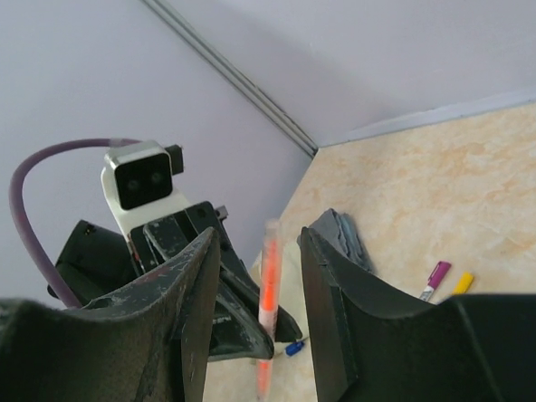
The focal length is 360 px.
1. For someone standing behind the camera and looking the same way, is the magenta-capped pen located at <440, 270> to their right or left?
right
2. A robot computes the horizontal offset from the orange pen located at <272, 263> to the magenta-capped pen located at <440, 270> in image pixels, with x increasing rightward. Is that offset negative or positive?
positive
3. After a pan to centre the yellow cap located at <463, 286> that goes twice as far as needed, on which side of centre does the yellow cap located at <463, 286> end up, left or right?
left
